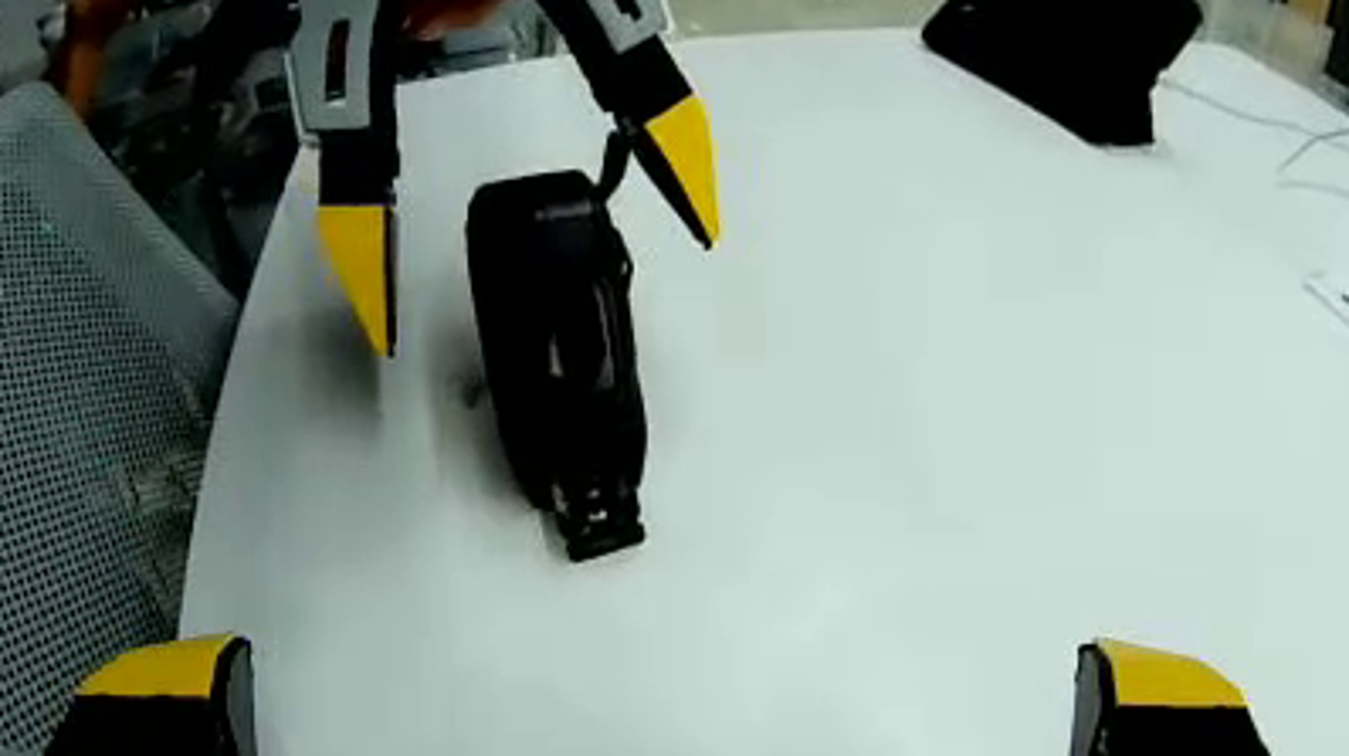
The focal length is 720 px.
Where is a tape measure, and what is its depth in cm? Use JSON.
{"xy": [554, 333], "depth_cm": 19.8}
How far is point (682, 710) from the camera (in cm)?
16.5
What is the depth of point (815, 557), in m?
0.202
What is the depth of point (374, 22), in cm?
19.3
